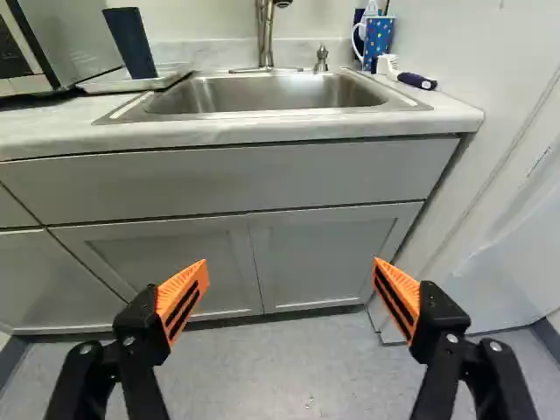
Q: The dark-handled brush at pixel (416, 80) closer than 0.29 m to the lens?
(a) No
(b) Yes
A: a
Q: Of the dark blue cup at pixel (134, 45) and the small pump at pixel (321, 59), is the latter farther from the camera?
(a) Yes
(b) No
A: a
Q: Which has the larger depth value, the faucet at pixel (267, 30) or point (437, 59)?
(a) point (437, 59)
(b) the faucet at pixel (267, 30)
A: b
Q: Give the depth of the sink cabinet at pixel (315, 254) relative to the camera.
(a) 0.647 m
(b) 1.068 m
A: a
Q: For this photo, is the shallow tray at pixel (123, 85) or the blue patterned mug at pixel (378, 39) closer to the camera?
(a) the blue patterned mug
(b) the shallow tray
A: b
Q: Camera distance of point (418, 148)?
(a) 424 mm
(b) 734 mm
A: a
